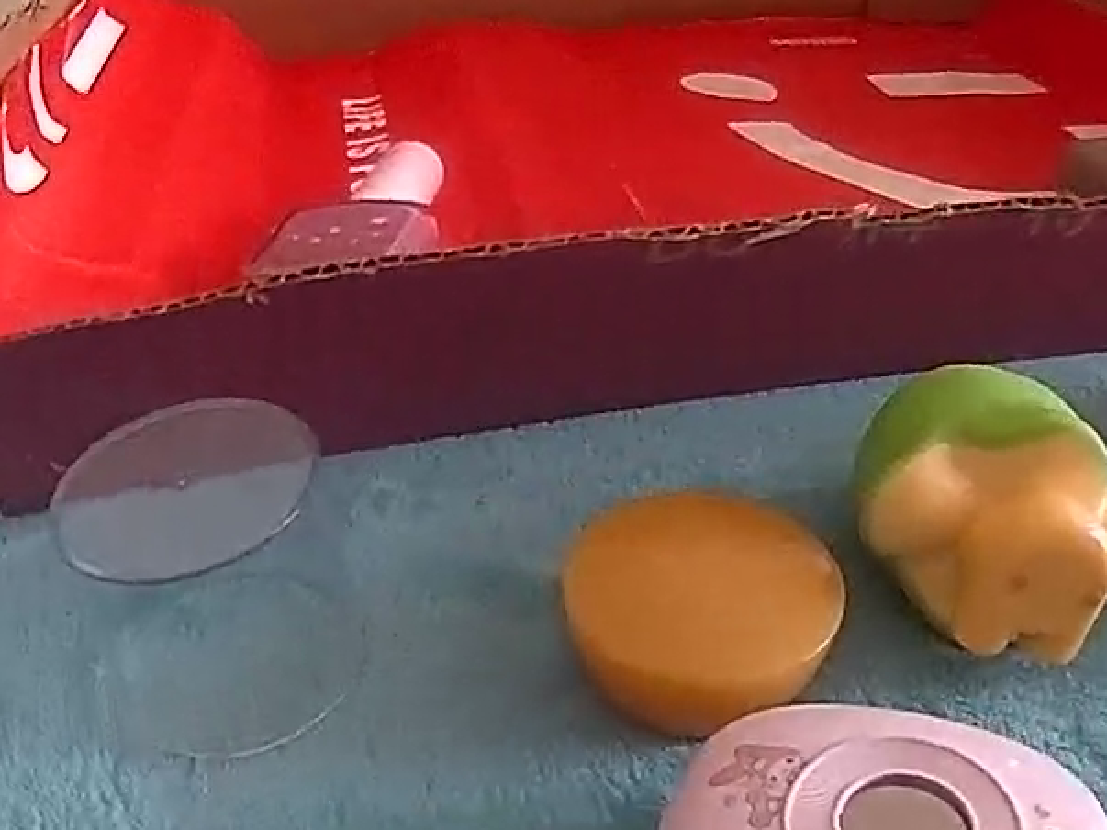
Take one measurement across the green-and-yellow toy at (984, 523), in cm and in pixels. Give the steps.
Real size ≈ 3.5 cm
Endpoints: (915, 603), (1079, 417)
Size in pixels = √((1079 − 915)² + (603 − 417)²) = 248 px
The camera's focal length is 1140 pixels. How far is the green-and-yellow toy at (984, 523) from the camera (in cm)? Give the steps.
Distance = focal length × real size / size in pixels = 1140 × 3.5 / 248 = 16.1 cm
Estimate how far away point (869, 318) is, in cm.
20.2
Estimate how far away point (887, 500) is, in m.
0.153
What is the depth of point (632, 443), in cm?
19.9
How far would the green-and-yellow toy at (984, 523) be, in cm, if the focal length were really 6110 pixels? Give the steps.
Distance = focal length × real size / size in pixels = 6110 × 3.5 / 248 = 86.2 cm
